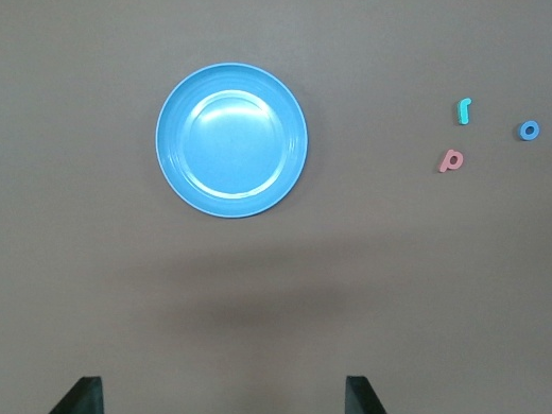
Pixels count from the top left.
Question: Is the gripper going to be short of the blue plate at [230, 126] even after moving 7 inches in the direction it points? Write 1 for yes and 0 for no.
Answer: 1

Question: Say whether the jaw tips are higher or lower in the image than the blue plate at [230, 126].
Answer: lower

